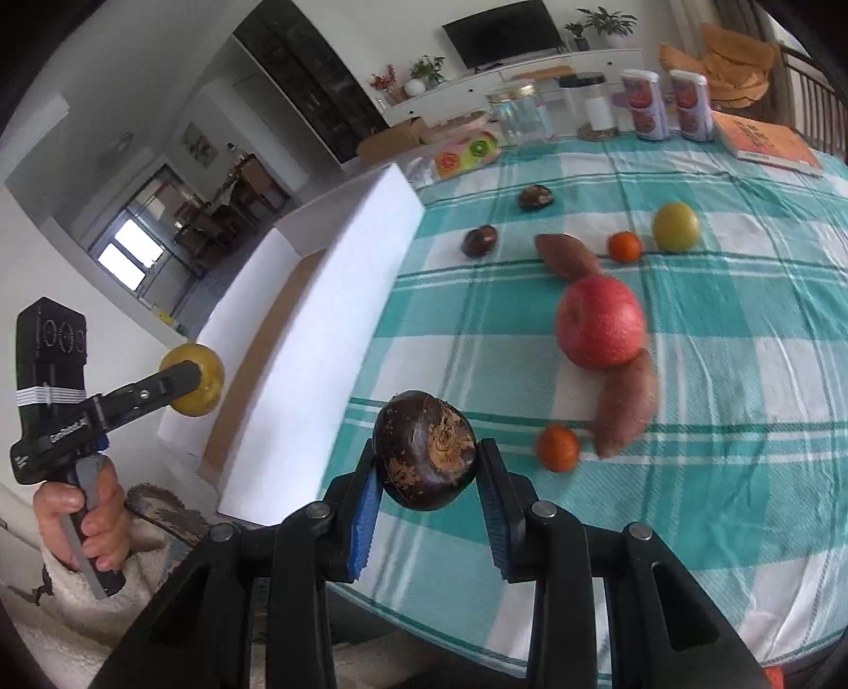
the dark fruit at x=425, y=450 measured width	3 cm.
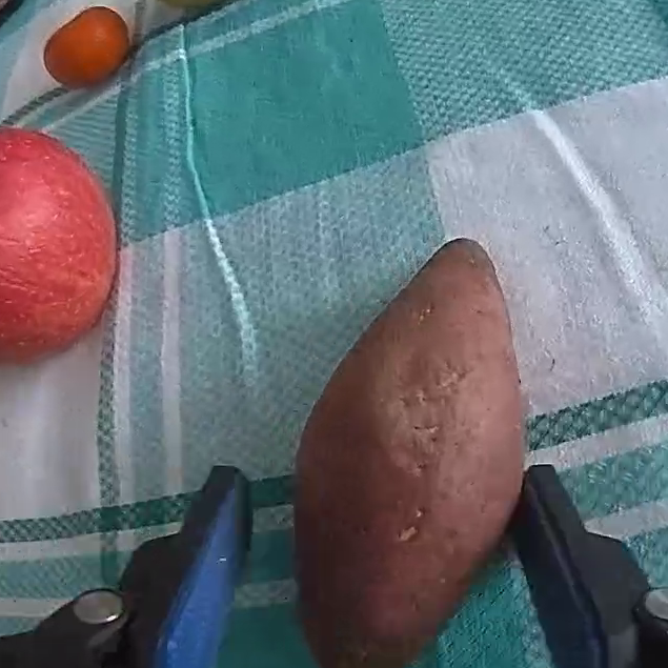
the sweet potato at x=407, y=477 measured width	4 cm.
